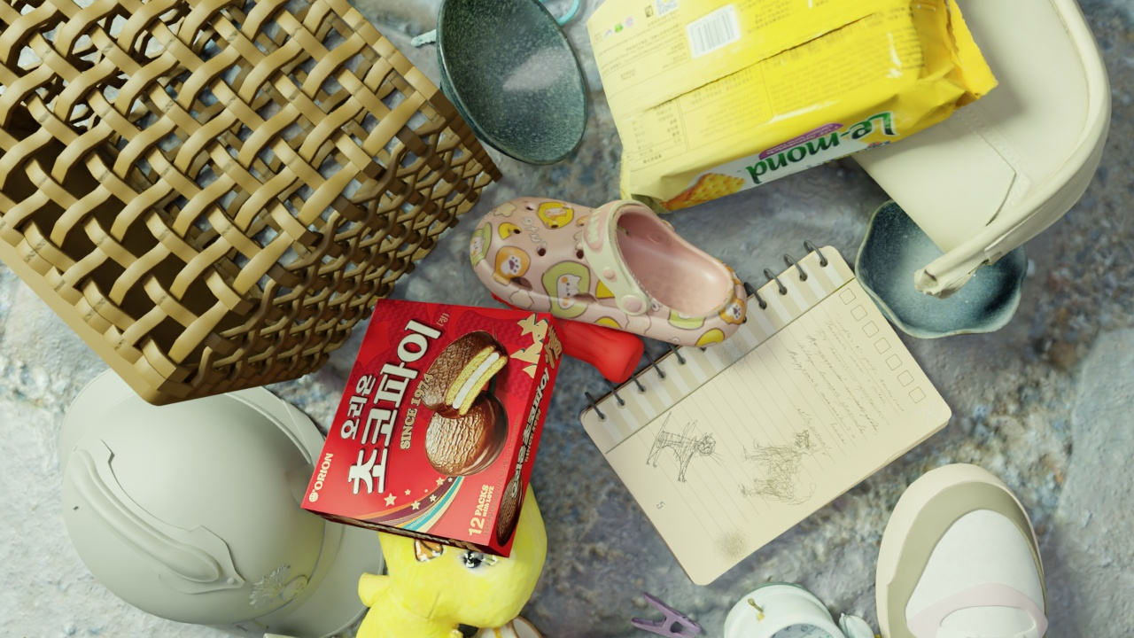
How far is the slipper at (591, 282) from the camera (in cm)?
55.4
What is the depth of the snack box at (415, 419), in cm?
53.7
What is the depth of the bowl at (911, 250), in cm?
56.4
